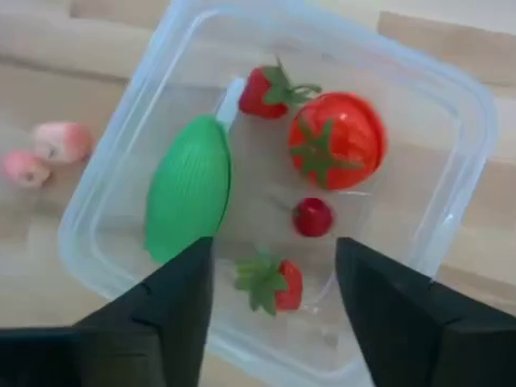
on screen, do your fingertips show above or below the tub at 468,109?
In the photo, the fingertips are below the tub at 468,109.
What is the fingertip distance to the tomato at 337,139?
The Euclidean distance from the gripper fingertips to the tomato at 337,139 is 0.098 m.
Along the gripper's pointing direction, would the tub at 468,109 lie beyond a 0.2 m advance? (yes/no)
No
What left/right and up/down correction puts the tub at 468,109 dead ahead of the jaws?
To aim the arm at the tub at 468,109, jog it 0.133 m to the right and 0.027 m up.
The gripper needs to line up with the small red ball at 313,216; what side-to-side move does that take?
To line the gripper up with the small red ball at 313,216, it needs to move 0.028 m to the right.
